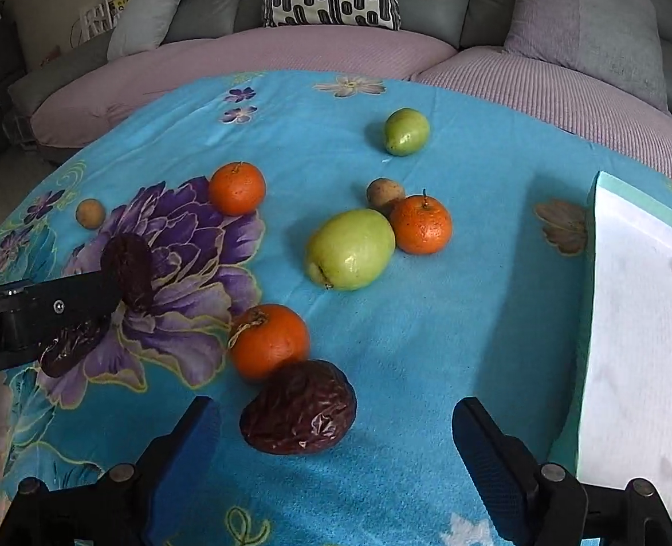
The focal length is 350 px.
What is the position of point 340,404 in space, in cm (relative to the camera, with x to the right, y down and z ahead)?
(0.2, 4.5, 11.5)

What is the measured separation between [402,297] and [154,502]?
0.140 m

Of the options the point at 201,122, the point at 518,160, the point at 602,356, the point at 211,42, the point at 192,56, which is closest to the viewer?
the point at 602,356

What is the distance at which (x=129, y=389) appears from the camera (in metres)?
0.140

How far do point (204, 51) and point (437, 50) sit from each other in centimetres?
54.4

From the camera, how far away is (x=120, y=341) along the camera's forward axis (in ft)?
0.527

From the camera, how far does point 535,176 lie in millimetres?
246

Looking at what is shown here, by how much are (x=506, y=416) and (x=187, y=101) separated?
472 mm

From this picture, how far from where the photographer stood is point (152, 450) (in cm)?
7.2

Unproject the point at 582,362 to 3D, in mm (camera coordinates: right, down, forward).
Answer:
(100, 33, 113)

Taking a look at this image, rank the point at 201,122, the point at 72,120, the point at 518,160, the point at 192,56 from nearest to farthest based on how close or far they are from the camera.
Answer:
the point at 518,160 → the point at 201,122 → the point at 192,56 → the point at 72,120

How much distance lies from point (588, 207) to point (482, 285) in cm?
12.0

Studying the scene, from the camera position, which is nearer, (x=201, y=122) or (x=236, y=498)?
(x=236, y=498)

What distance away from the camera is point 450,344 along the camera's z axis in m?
0.152

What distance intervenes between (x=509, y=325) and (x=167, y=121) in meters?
0.399

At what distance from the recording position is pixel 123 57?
102.6cm

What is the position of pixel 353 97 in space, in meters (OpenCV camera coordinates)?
(0.019, -0.194, 0.353)

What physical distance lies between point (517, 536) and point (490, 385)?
0.085 metres

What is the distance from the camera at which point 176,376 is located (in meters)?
0.146

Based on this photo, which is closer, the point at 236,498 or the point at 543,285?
the point at 236,498

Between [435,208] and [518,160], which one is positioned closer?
[435,208]

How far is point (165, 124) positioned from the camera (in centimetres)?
34.8

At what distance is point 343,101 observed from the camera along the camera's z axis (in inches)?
13.64
